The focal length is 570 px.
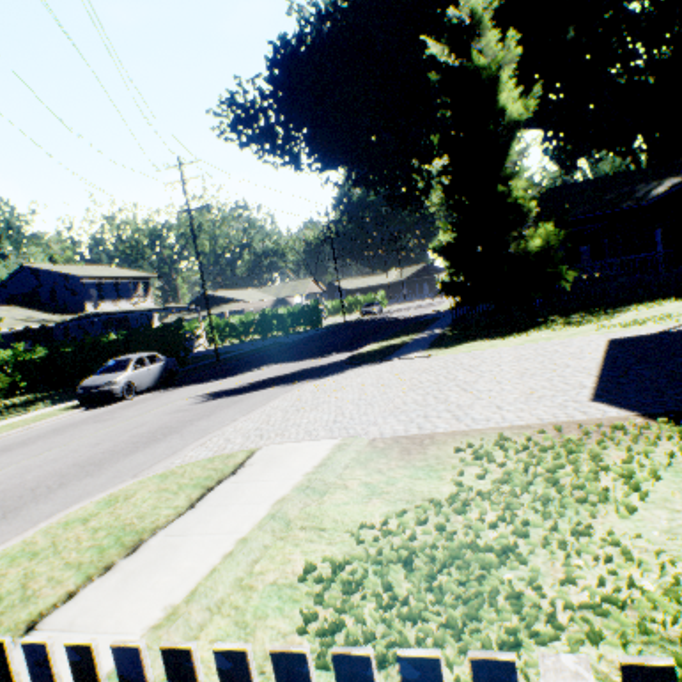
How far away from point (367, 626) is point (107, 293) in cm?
5187

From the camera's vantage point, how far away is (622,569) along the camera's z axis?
4287 mm

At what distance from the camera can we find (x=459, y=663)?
345 centimetres

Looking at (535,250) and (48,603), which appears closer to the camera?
(48,603)

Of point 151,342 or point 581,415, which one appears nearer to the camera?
point 581,415

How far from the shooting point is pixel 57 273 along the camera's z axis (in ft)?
158

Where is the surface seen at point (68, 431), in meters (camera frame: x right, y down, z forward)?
(-7.85, 2.62, 15.75)

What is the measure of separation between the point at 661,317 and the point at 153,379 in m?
18.6

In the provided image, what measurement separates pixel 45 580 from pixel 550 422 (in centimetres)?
698

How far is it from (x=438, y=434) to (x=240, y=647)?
746 centimetres

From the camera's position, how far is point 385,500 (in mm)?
6375

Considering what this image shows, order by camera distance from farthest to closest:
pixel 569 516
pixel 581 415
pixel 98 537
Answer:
pixel 581 415, pixel 98 537, pixel 569 516

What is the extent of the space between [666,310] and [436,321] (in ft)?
51.9

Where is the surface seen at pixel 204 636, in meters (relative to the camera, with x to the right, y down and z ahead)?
(-1.03, 2.23, 4.08)

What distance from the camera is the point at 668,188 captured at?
2806 cm

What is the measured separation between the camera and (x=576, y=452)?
6.93 meters

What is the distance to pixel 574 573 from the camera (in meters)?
4.36

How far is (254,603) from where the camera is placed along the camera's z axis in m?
4.48

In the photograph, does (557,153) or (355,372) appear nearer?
(355,372)

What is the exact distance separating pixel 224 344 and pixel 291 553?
185ft

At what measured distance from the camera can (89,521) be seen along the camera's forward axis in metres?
6.92

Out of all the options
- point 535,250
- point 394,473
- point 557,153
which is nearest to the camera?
point 394,473

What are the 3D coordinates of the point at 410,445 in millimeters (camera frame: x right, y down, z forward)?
(1024, 1596, 8514)
